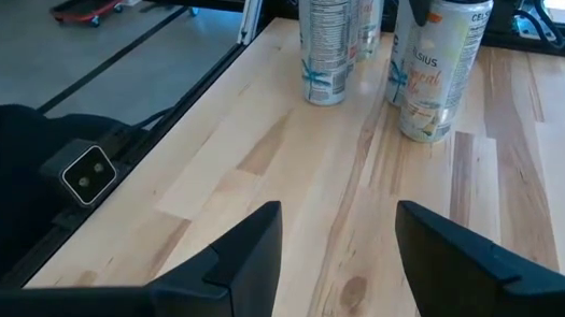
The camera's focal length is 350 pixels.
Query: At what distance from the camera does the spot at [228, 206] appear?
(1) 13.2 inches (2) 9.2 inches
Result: (1)
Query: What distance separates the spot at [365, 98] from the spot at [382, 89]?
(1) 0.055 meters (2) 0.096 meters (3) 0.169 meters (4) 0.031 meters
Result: (4)
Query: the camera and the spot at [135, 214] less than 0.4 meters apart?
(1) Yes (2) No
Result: (1)
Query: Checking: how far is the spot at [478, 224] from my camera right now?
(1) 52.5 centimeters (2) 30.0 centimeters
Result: (2)
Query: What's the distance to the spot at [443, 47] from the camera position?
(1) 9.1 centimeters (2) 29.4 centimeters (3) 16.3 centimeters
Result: (2)
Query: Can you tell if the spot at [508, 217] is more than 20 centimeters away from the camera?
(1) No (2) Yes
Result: (2)
